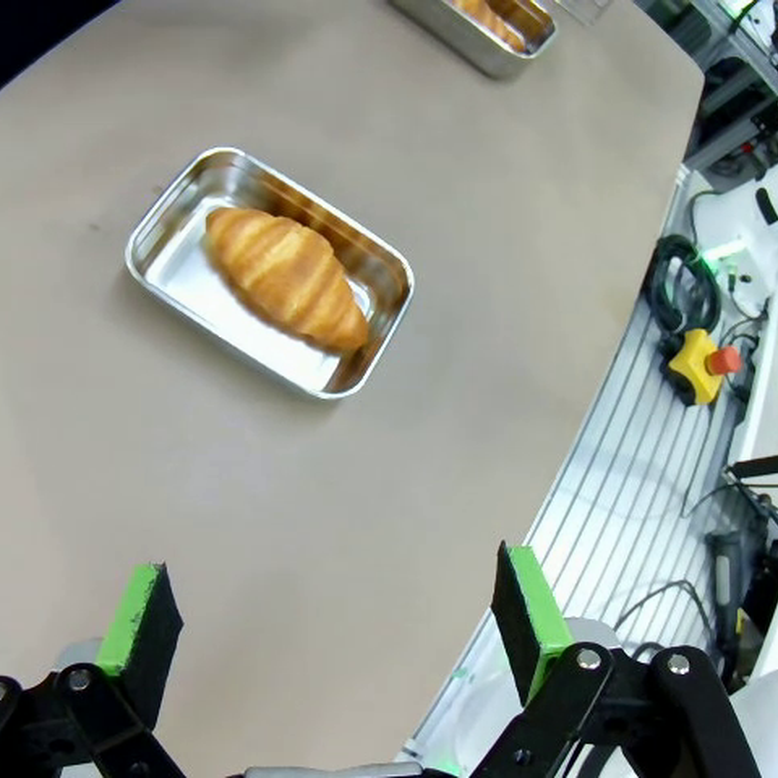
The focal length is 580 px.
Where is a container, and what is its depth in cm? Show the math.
Location: (190, 273)
Endpoints: (157, 199), (385, 344)
Span in the image = √((385 − 157)² + (344 − 199)²) = 270 px
Real span ≈ 20.3 cm
Distance = focal length × real span ÷ span in the image = 580 × 20.3 ÷ 270 = 43.6 cm
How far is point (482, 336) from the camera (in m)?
0.496
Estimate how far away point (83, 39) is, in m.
0.430
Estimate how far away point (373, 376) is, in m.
0.459
